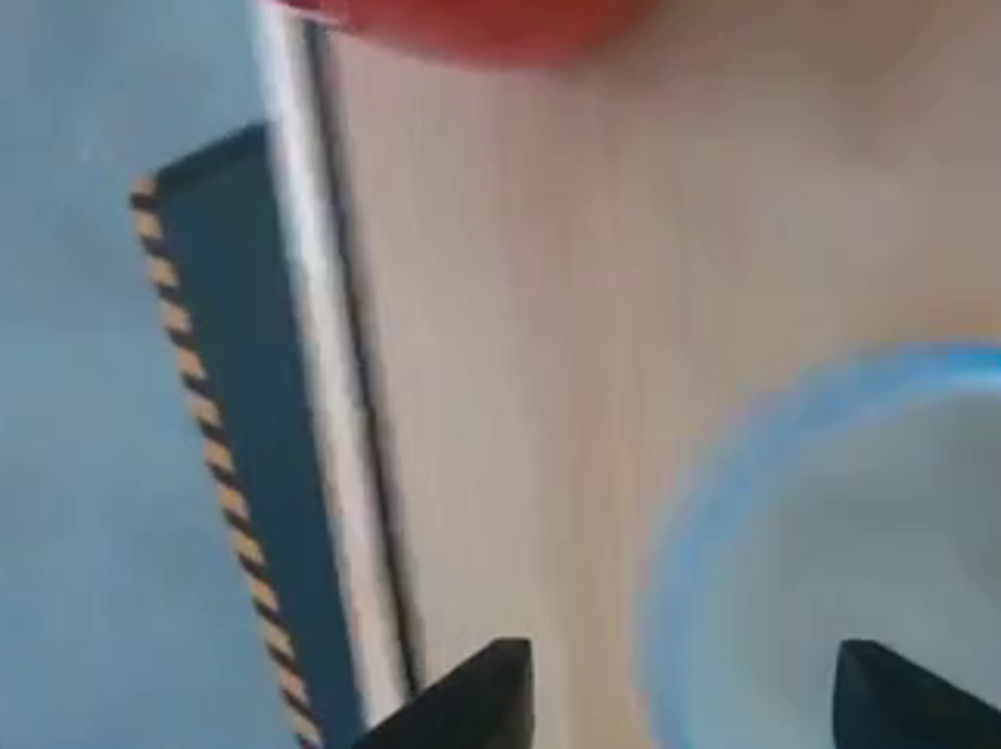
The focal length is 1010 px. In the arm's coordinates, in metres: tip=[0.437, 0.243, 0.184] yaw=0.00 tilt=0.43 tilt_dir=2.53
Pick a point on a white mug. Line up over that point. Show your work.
White mug: pixel (962, 505)
Going straight down, the gripper lands at: (858, 534)
Error right in the picture ≈ 0.024 m
Error up in the picture ≈ 0.008 m
Picture right, in the arm's axes = (cos(yaw), sin(yaw)) = (cos(0.00), sin(0.00)) = (1.000, 0.000)
Picture up, in the arm's axes = (-sin(yaw), cos(yaw)) = (0.000, 1.000)
Move = error right · picture right + error up · picture up = 0.024 · (1.000, 0.000) + 0.008 · (0.000, 1.000) = (0.024, 0.008) m
Goal = tip + move = (0.437, 0.243) + (0.024, 0.008) = (0.461, 0.251) m
Length of the move = √(0.024² + 0.008²) = 0.025 m
Lined up already (within 0.02 m)? 0.025 ≥ 0.02, so no
